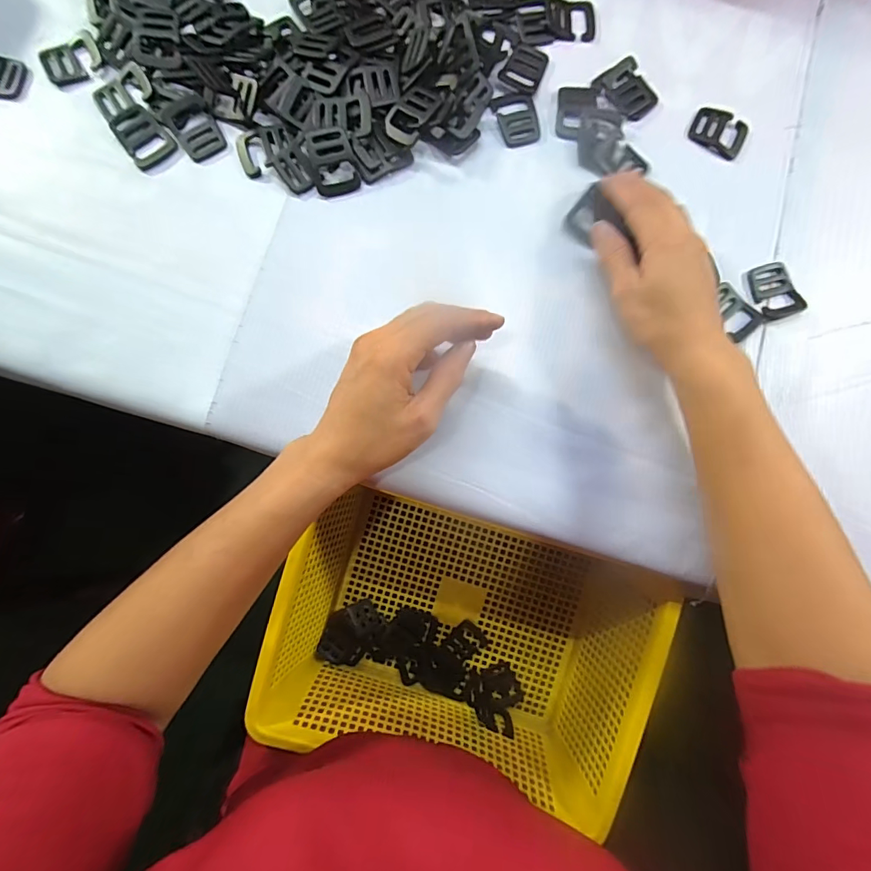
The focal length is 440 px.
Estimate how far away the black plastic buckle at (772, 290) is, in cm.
33.3
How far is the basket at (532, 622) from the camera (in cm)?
40.0
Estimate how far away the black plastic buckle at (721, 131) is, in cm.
34.7
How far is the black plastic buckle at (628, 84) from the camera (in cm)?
34.4
